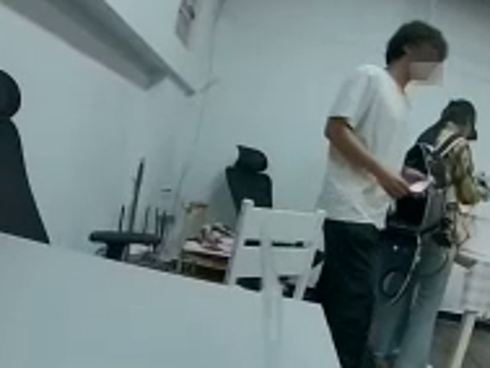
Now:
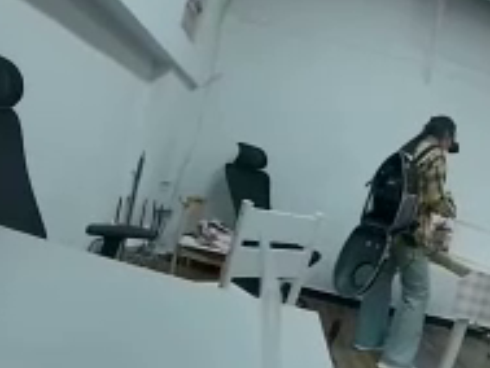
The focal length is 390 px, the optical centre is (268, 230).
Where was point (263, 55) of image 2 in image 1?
[258, 58]
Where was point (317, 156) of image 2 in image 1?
[316, 155]
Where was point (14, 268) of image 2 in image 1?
[15, 275]
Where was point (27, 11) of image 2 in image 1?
[21, 23]
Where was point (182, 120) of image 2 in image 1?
[181, 126]
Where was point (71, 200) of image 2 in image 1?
[73, 207]
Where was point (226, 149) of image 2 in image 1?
[226, 152]
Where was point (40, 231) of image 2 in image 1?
[43, 238]
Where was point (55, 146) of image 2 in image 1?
[55, 156]
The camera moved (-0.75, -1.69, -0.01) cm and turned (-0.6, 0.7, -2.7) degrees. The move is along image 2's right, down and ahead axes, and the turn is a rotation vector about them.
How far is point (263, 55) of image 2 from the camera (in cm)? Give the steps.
In image 1: (258, 58)
Lens distortion: too large to triangulate
Estimated depth ~ 267.4 cm
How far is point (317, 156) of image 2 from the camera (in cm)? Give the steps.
In image 1: (316, 155)
Lens distortion: small
Without the rotation = (316, 155) rotated by (0.6, -0.7, 2.7) degrees = (315, 153)
Shift in y = 153 - 156 = -3 px, too small to triangulate
Estimated depth ~ 277.7 cm
